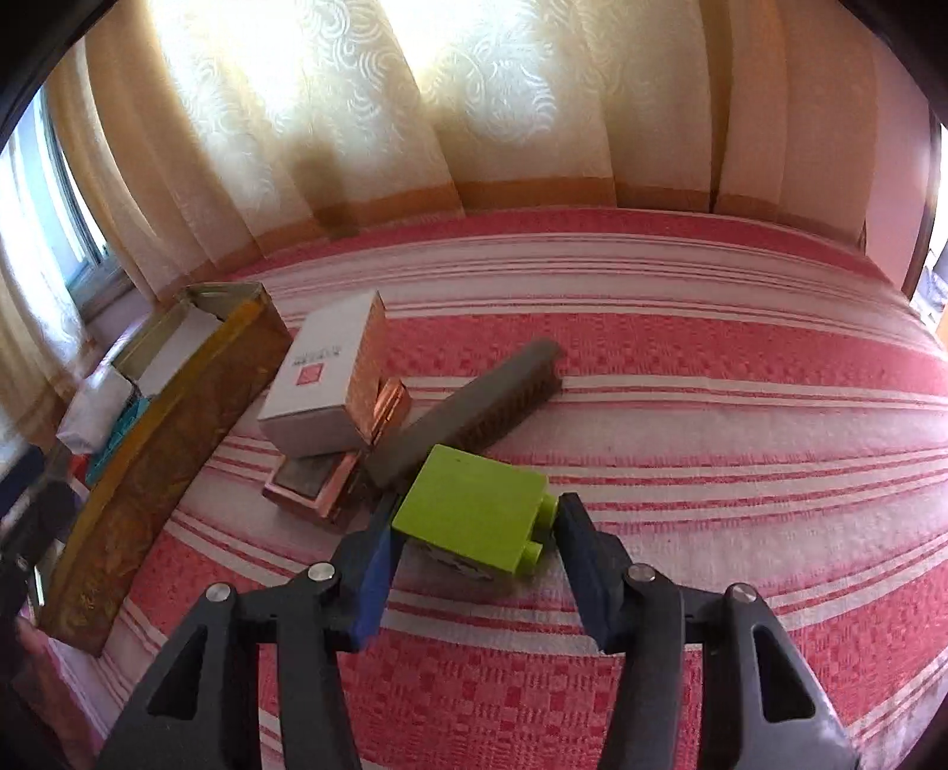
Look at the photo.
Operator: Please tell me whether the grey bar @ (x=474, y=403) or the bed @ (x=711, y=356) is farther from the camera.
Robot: bed
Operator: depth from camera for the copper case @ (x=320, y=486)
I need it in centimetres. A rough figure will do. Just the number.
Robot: 13
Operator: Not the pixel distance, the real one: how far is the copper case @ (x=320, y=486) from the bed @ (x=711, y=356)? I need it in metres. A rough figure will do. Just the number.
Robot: 0.19
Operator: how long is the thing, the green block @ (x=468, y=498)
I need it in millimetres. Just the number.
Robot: 44
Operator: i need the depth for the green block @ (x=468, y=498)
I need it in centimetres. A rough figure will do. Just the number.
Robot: 10
